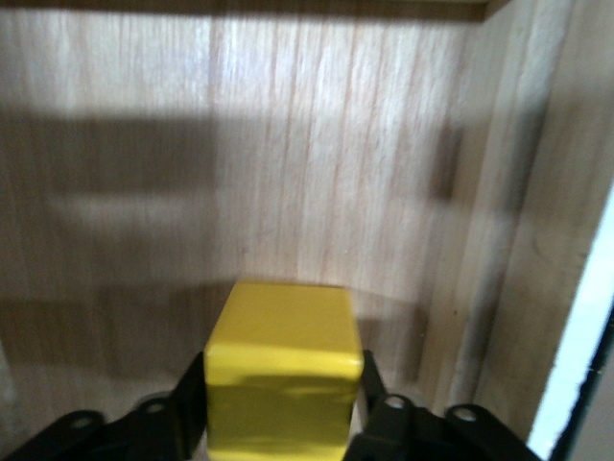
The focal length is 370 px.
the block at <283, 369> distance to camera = 4.5 inches
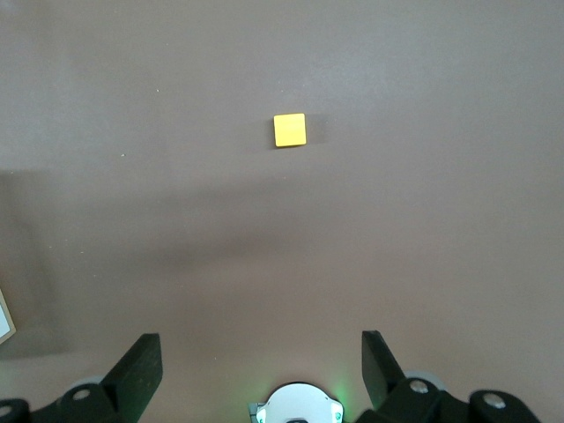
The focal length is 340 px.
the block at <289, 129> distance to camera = 22.4 inches
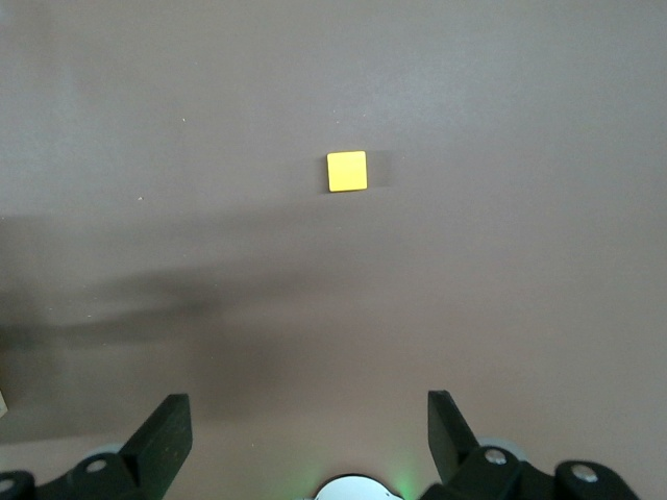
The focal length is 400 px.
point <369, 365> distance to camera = 25.7 inches
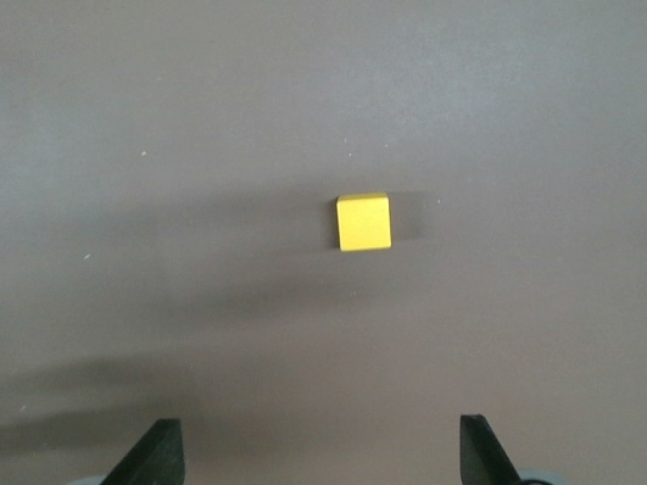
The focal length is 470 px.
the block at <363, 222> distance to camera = 18.4 inches
